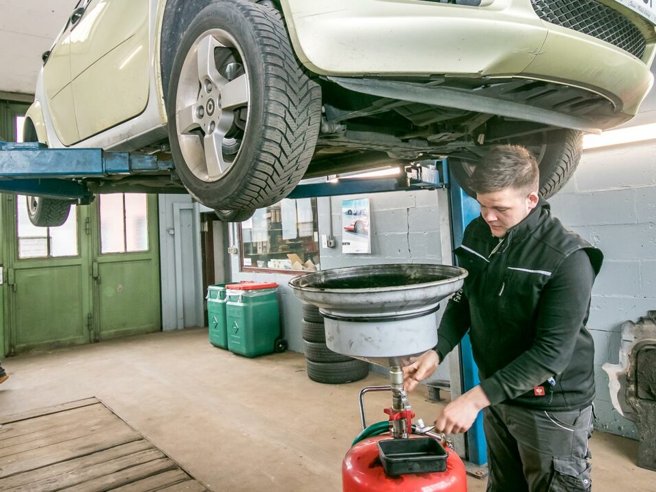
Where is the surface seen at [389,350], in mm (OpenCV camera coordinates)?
(168, 290, 1325)

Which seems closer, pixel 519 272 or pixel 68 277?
pixel 519 272

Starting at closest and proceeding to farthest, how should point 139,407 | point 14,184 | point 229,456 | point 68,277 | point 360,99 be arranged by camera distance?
point 360,99 < point 14,184 < point 229,456 < point 139,407 < point 68,277

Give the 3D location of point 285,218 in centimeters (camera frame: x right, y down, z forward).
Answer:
(-53, -34, 579)

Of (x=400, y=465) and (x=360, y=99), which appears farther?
(x=360, y=99)

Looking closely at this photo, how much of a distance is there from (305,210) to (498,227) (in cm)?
384

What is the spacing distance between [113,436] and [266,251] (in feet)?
10.4

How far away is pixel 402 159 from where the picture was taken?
2.62 m

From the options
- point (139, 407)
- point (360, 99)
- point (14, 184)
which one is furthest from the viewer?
point (139, 407)

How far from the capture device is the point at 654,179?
119 inches

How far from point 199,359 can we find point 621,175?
4544 millimetres

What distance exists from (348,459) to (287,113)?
1046 mm

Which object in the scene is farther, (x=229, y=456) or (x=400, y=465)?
(x=229, y=456)

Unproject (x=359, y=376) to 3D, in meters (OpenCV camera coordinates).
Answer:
(0.30, 1.25, 4.55)

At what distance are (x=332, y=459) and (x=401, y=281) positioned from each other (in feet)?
5.79

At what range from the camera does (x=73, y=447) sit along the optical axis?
3160 millimetres

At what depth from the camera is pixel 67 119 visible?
2651mm

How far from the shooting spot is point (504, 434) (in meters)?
1.76

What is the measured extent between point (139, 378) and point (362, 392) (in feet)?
12.9

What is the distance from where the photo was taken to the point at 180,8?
5.93 ft

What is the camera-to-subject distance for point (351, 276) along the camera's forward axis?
1792mm

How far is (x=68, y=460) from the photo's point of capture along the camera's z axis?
2.97m

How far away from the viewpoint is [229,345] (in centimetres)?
566
